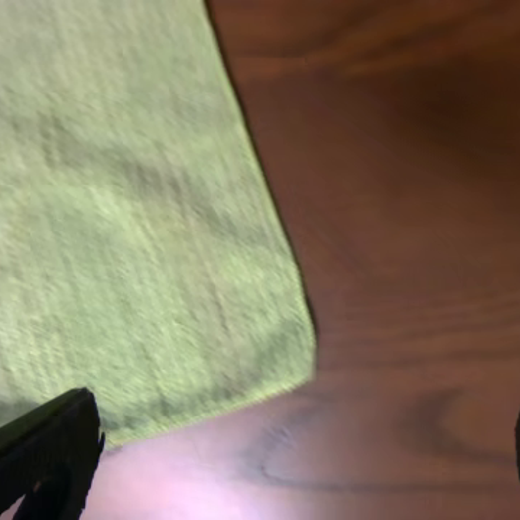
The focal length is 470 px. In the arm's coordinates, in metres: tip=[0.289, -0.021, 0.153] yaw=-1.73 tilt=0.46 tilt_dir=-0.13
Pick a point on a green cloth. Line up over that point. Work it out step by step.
Green cloth: pixel (68, 254)
Where the gripper would land: (309, 331)
Gap right in the image ≈ -0.134 m
Gap up in the image ≈ 0.041 m
Image right, in the arm's axes = (cos(yaw), sin(yaw)) = (cos(-1.73), sin(-1.73)) = (-0.159, -0.987)
Image up, in the arm's axes = (-sin(yaw), cos(yaw)) = (0.987, -0.159)
Move = gap right × image right + gap up × image up = -0.134 × (-0.159, -0.987) + 0.041 × (0.987, -0.159) = (0.062, 0.126) m
New position = tip + move = (0.289, -0.021) + (0.062, 0.126) = (0.351, 0.105) m
Distance to move = √(0.062² + 0.126²) = 0.140 m
Already lined up (within 0.02 m)? 0.140 ≥ 0.02, so no
